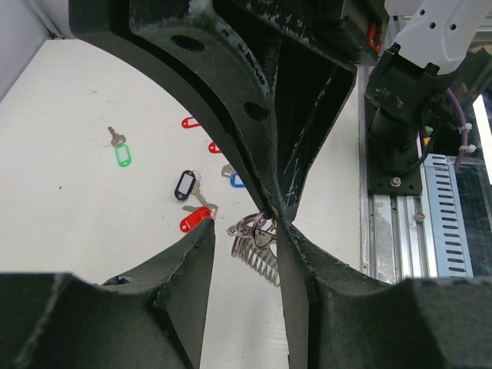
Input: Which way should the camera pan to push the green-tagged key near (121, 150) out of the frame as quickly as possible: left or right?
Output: Right
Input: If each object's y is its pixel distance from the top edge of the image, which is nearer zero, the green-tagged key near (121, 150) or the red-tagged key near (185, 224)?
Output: The green-tagged key
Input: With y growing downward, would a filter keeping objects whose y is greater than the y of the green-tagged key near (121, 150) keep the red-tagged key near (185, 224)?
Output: Yes
